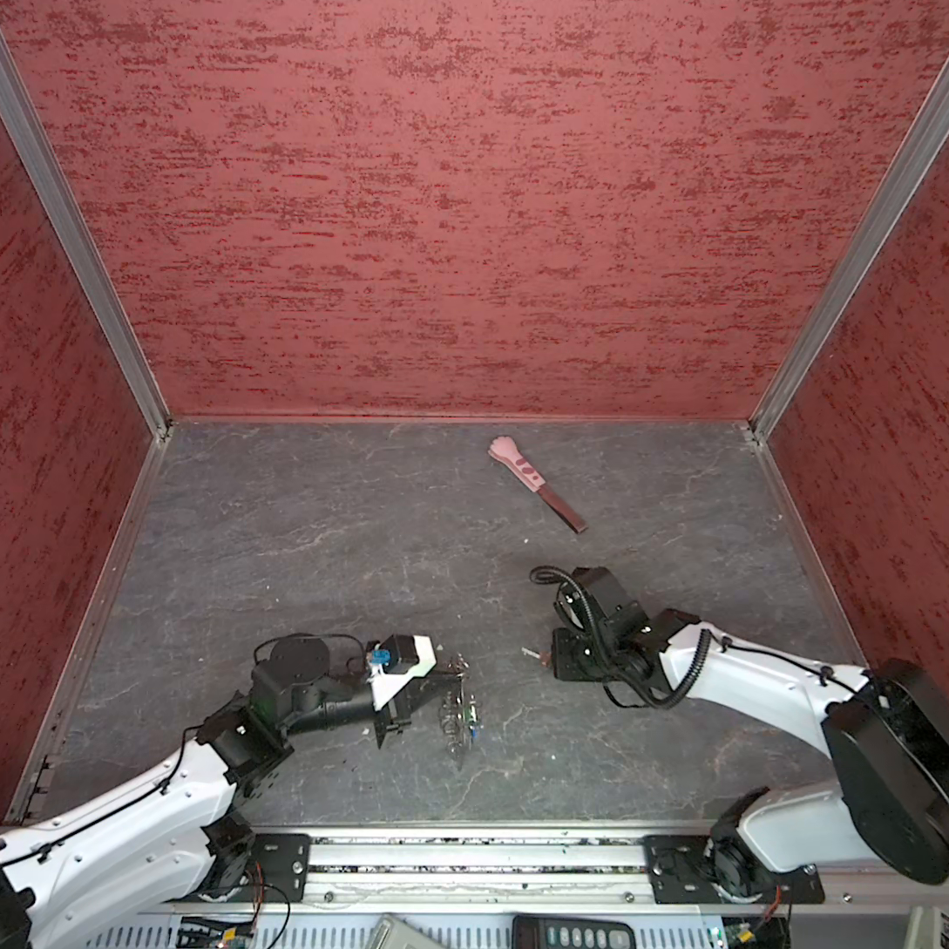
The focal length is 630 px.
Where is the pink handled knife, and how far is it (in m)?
(503, 449), 1.155 m
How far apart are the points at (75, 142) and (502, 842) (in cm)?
109.2
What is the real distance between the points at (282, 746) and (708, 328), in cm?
95.8
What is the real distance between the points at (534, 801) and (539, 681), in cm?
15.9
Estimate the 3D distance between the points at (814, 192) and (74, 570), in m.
1.257
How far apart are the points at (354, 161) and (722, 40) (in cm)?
48.7
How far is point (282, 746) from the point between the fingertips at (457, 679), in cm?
20.6
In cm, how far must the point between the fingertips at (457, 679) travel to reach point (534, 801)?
22.2
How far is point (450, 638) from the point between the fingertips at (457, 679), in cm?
22.4
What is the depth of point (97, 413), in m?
1.055
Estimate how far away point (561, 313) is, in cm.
108.3
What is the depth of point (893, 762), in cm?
43.8
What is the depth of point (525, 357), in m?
1.153
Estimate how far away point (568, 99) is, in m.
0.821
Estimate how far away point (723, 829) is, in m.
0.668
